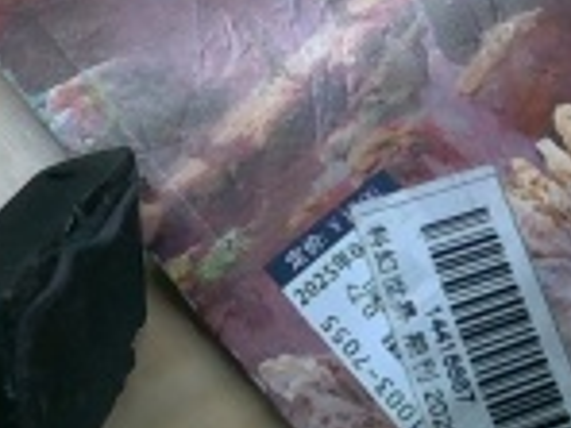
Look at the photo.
In camera coordinates, the barcode at pixel (476, 341) has a depth of 9.2 centimetres.
In camera coordinates, the point at (271, 387) has a depth of 10.3 centimetres.
In camera coordinates, the point at (345, 194) has a depth of 9.5 centimetres.
In camera coordinates, the point at (129, 217) has a depth of 8.5 centimetres.
